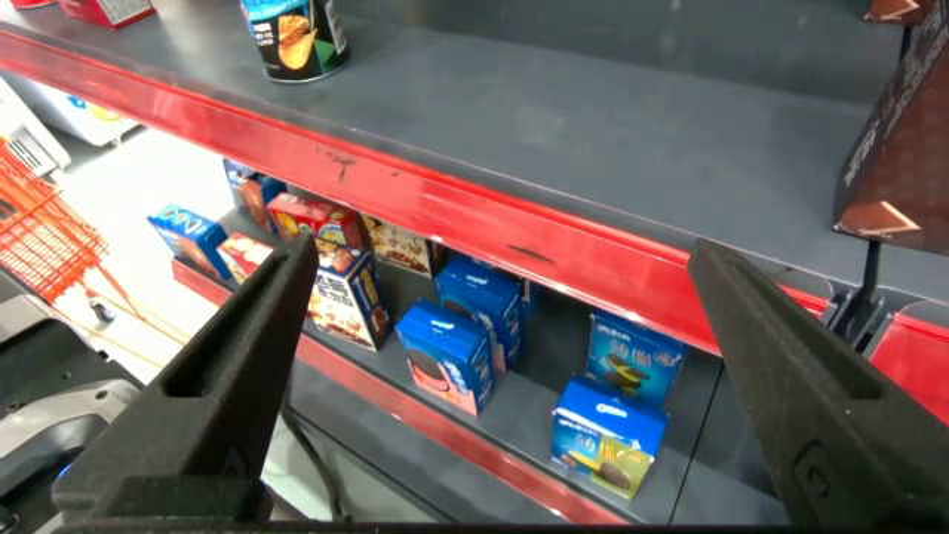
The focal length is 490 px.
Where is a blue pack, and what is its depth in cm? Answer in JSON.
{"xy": [608, 427], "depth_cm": 44.5}
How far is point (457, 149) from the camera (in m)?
0.28
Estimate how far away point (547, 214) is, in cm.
24.7
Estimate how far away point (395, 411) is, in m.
0.66
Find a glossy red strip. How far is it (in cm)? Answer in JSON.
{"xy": [417, 414], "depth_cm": 62.5}
